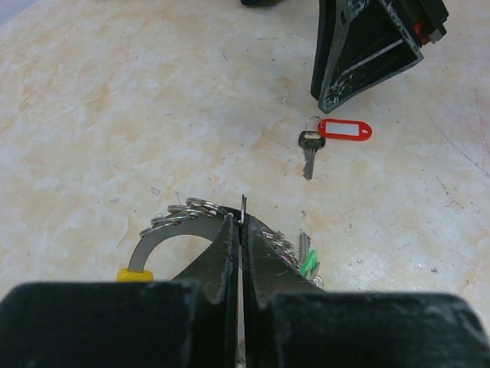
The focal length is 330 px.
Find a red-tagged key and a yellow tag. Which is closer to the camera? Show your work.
Red-tagged key: at (330, 128), depth ≈ 31.1 cm
Yellow tag: at (123, 276), depth ≈ 25.8 cm
Comparison: 25.8 < 31.1
Answer: yellow tag
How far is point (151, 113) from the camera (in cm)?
35.1
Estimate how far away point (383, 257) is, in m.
0.246
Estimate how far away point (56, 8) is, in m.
0.486
